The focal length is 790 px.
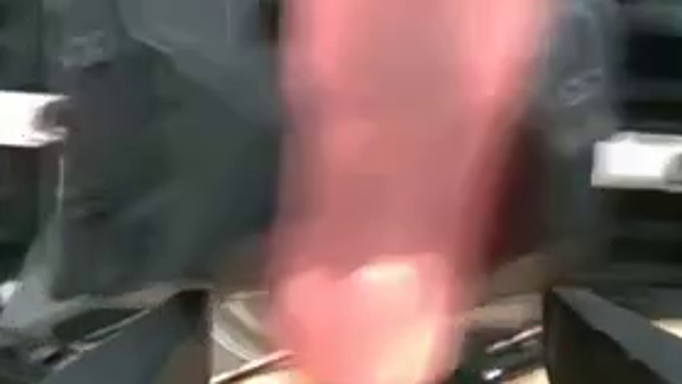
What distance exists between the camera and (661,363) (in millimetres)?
81

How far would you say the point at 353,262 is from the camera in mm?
94

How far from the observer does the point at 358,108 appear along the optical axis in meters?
0.089

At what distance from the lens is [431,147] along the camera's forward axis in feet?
0.298

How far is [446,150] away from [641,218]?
79 mm

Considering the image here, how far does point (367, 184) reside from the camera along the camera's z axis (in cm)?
9.2

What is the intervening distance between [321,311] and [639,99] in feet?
0.273

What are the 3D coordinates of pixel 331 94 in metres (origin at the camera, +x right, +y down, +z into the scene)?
(-0.001, -0.011, 0.089)

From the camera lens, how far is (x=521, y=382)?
2.060 feet

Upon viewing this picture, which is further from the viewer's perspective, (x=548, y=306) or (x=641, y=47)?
(x=641, y=47)

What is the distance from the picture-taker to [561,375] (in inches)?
3.94

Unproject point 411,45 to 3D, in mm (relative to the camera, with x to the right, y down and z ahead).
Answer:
(8, -16, 85)

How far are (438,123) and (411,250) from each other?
0.052 feet

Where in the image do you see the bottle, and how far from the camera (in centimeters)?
(426, 111), 8.9 centimeters

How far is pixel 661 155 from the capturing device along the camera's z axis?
148 mm

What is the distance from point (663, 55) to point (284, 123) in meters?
0.082
